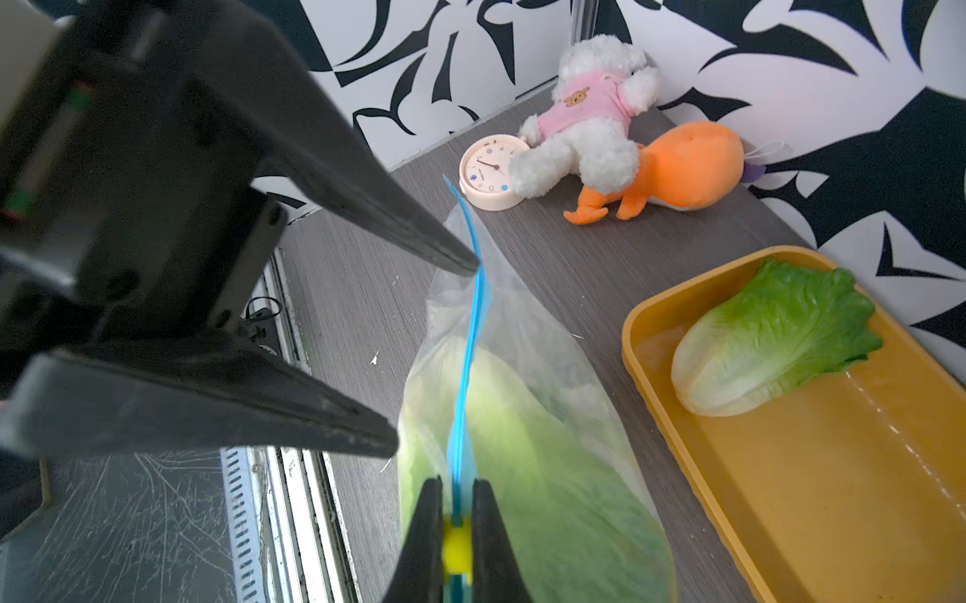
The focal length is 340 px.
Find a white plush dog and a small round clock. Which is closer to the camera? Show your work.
White plush dog: at (590, 131), depth: about 47.1 cm
Small round clock: at (492, 172), depth: about 55.7 cm
Depths: 47.1 < 55.7
Answer: white plush dog
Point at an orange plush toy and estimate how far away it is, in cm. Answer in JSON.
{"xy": [679, 167], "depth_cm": 43.3}
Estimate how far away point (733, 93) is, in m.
0.471
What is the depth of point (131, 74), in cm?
7.3
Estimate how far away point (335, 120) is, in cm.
8.5
